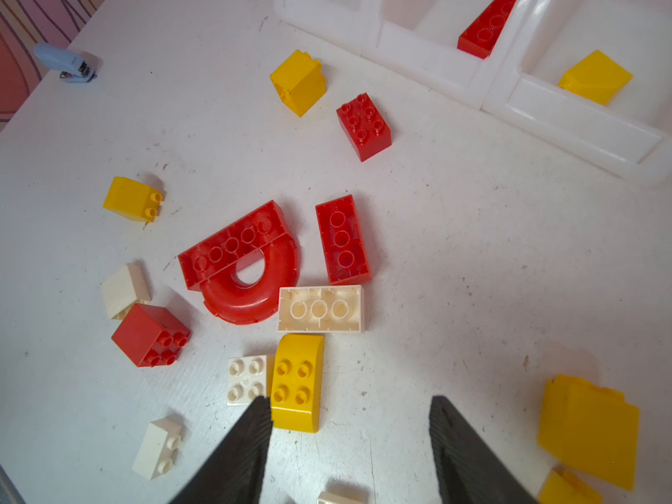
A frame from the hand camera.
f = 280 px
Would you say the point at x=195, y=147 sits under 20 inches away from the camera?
yes

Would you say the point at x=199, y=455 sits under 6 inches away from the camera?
no

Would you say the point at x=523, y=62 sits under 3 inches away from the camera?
no

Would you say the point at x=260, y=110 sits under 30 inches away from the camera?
yes

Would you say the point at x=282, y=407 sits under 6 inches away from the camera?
no

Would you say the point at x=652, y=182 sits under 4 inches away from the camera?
no

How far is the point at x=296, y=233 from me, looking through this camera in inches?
10.3 inches

